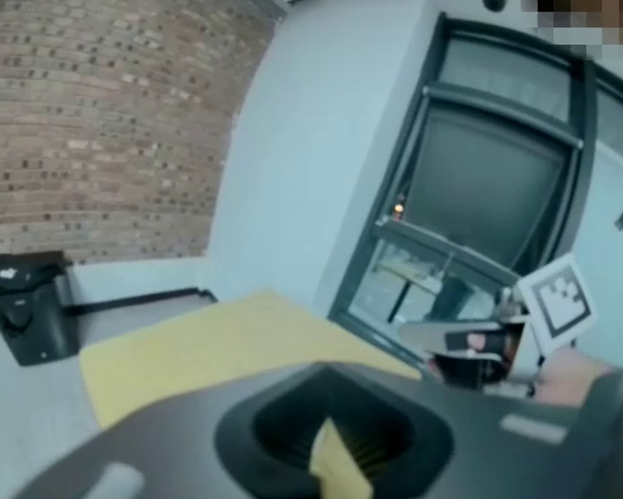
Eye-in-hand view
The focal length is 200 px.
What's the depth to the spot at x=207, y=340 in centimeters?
41 centimetres

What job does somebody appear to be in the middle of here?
It isn't clear, but a hand-held device with a square black-and-white marker is being held up near a yellow surface.

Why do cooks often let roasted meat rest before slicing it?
Resting helps the meat hold on to its juices when it is cut.

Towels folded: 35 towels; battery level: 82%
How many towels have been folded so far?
35 towels

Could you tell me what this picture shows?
It's a tilted, wide-angle view of a room with a brick wall, a pale wall, a dark-framed window, a black bin, a yellow surface and a device carrying a square marker.

